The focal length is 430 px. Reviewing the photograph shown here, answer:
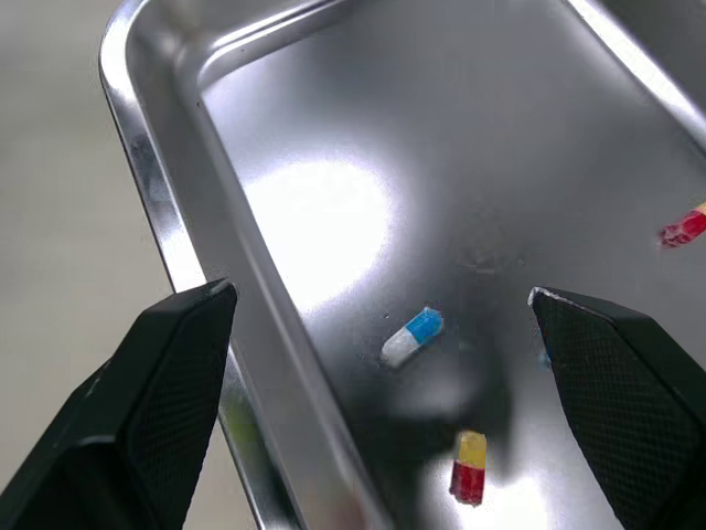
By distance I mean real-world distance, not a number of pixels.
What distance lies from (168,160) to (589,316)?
14.0 cm

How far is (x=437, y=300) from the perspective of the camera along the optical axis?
0.492 feet

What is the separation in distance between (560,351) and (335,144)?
0.384 ft

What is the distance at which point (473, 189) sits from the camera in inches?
6.40

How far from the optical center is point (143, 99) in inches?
6.39

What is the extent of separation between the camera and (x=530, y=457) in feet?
0.435

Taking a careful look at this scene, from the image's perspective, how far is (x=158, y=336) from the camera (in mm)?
67

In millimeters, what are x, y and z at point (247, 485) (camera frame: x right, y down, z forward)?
(-28, 57, 112)

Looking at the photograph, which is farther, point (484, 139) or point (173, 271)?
point (484, 139)

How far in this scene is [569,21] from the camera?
7.32 inches

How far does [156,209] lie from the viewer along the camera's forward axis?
5.59 inches

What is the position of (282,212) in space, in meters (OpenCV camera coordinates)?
(-0.027, -0.021, 0.163)

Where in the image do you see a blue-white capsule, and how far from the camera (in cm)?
(412, 337), 14.5 cm

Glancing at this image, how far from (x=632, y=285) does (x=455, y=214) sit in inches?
2.57

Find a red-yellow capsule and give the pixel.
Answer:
[470,465]

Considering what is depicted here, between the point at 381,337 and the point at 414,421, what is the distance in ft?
0.095

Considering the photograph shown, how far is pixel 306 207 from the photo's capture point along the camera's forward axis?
16.3 centimetres

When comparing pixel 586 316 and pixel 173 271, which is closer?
pixel 586 316

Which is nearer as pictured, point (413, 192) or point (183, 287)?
point (183, 287)
